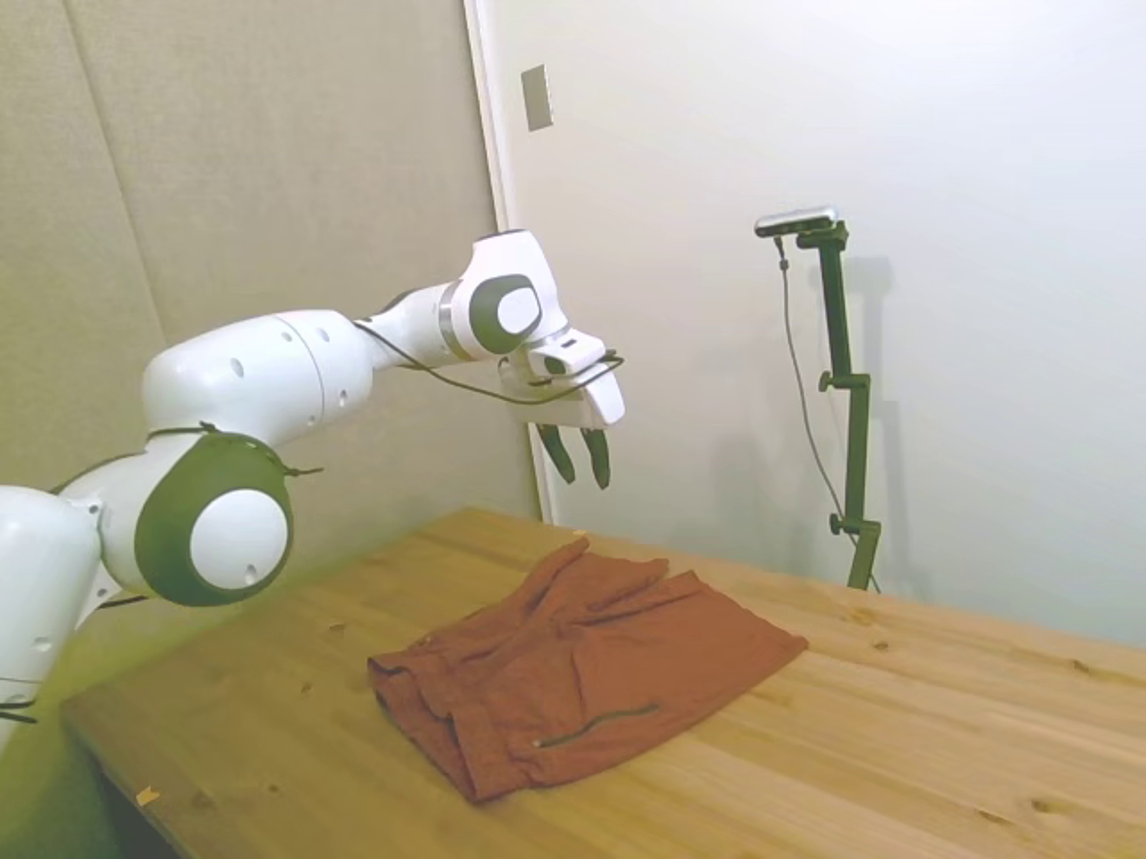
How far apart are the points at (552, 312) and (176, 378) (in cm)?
44.6
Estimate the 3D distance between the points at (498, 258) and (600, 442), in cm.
27.1
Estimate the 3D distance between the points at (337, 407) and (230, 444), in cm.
11.5
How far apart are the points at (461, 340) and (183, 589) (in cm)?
40.2
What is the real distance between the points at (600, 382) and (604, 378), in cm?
0.7
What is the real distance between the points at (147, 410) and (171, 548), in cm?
13.8
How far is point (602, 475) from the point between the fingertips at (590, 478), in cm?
3.8
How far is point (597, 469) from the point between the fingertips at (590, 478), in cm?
4.5
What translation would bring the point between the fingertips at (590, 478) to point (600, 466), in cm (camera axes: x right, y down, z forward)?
1.3, -1.9, -4.1
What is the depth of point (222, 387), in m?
0.53
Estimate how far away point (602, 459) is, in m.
0.93
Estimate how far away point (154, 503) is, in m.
0.47
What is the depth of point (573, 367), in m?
0.83
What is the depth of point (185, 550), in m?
0.46
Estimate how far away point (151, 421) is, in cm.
53.7
